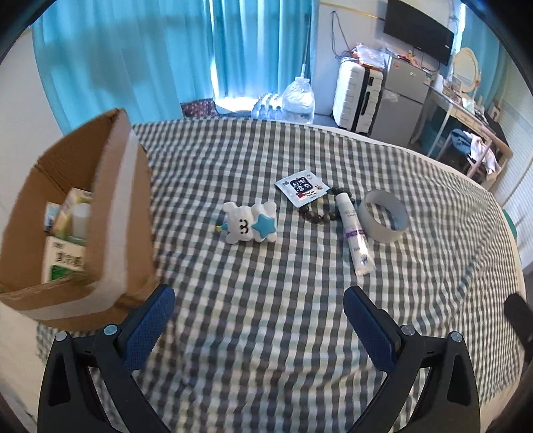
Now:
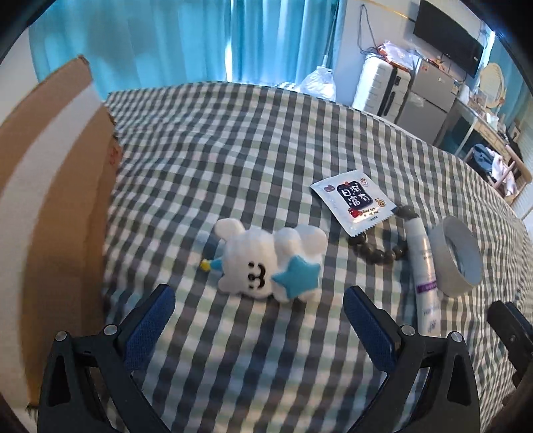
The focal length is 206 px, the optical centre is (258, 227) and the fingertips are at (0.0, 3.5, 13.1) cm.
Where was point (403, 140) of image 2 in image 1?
[345, 143]
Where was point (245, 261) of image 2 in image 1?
[238, 219]
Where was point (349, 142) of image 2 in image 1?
[302, 152]
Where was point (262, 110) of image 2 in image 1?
[244, 138]
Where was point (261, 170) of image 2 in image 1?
[245, 177]
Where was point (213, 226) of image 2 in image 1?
[220, 210]
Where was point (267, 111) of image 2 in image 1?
[247, 138]
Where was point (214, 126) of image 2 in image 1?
[213, 151]
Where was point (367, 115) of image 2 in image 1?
[317, 130]
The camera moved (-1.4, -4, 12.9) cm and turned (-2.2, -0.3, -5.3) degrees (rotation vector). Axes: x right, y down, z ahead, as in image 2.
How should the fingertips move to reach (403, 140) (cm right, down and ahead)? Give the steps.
Same point in image 1: (345, 143)
Lens distortion: too large to triangulate
Depth by eye ~ 20.9 cm
Right of the camera ~ 19.7 cm
Down from the camera ~ -11.9 cm
From the fingertips = (right, down, depth) - fingertips = (19.7, -11.9, 20.9) - (0.0, 3.5, 13.1) = (19.7, -15.4, 7.8) cm
Would the fingertips close on that exact spot? no
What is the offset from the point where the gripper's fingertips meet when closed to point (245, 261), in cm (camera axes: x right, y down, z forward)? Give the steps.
Same point in image 1: (238, 219)
Lens distortion: small
With the camera's turn undone = (238, 219) rotated by (2.2, 0.3, 5.3) degrees = (240, 209)
Parallax in y = 209 - 261 = -52 px
Pixels from centre = 209 - 227 = -18 px
Depth = (focal length * move down - pixels from centre * move ahead) / parallax = (206 * (-4) - (-18) * 12.9) / (-52) = (-824 - (-232.2)) / (-52) = -591.8 / (-52) = 11.4 cm
Right of the camera = (x - centre x) * depth / focal length = (245 - 258) * 11.4 / 206 = -0.7 cm
Down from the camera = (y - centre y) * depth / focal length = (261 - 227) * 11.4 / 206 = 1.9 cm
From the fingertips = (right, down, depth) - fingertips = (-0.7, 1.9, 11.4) - (0.0, 3.5, 13.1) = (-0.7, -1.6, -1.7) cm
Would the fingertips close on that exact spot? no
